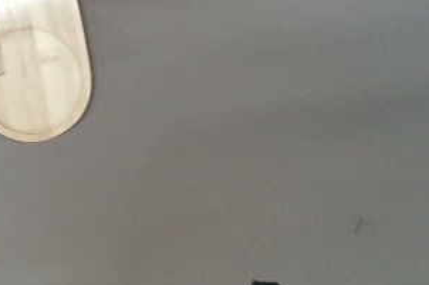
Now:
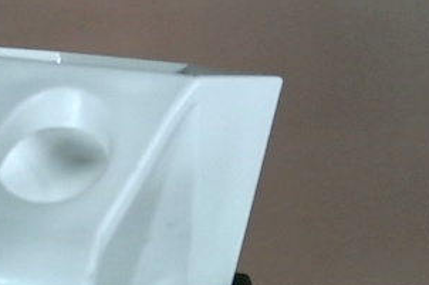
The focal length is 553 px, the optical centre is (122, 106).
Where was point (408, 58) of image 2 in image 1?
out of view
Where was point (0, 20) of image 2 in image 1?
out of view
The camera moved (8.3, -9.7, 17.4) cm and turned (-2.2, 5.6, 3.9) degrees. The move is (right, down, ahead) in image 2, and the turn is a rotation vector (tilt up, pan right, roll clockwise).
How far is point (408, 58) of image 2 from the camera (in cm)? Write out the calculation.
In image 1: out of view, so can't triangulate
Depth ≈ 47.1 cm
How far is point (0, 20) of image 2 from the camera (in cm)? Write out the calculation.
In image 1: out of view, so can't triangulate
Depth ≈ 42.7 cm
